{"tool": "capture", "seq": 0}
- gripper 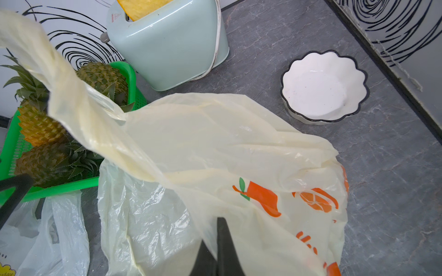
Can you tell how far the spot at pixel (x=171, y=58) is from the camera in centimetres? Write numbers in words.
thirty-three centimetres
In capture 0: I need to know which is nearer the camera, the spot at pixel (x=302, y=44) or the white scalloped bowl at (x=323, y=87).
the white scalloped bowl at (x=323, y=87)
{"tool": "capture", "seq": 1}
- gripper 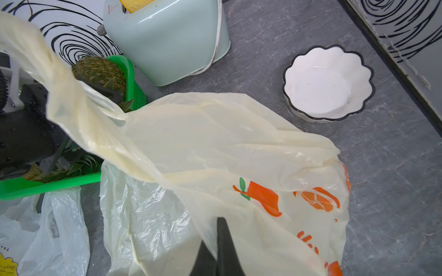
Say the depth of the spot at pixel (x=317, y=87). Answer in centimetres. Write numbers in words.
thirty-one centimetres
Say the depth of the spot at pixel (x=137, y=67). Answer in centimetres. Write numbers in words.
thirty-four centimetres
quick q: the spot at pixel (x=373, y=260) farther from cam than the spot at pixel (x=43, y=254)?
no
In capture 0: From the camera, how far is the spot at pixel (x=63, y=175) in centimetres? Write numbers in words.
thirty-four centimetres
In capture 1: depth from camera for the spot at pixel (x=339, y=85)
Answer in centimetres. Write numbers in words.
thirty centimetres
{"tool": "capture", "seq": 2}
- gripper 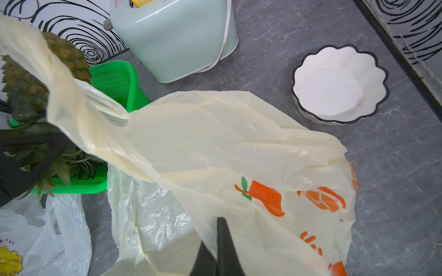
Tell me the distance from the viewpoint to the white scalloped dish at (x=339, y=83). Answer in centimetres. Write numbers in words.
twenty-nine centimetres
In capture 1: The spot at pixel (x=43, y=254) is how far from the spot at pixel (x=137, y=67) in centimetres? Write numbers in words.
forty-six centimetres
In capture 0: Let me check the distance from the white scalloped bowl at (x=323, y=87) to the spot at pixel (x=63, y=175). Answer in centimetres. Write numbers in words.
fifty-eight centimetres
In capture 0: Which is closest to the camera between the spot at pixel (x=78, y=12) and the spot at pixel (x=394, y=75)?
the spot at pixel (x=394, y=75)
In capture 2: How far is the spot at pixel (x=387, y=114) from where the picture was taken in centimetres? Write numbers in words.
twenty-seven centimetres
